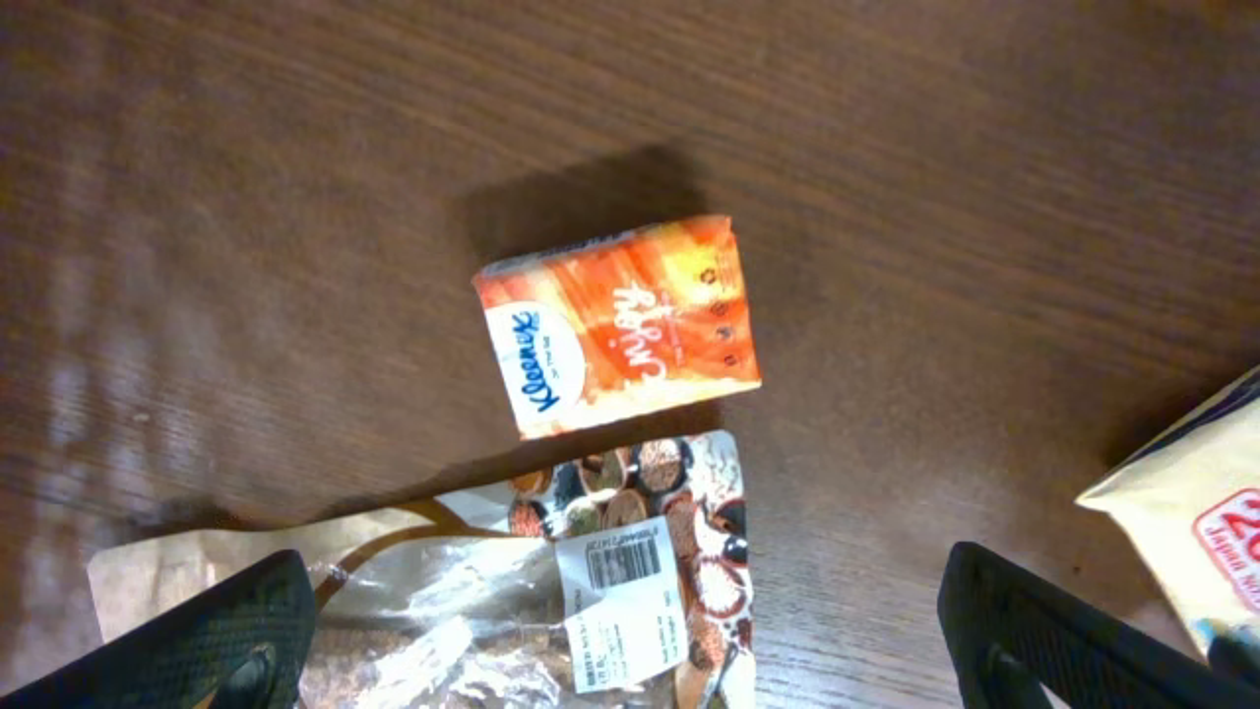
### the small orange packet, width
Reply in plain English.
In reality, the small orange packet is 5.2 centimeters wide.

### Report the longest visible dimension of the small orange packet. Reply in plain English.
Along its longest axis, the small orange packet measures 7.3 centimeters.

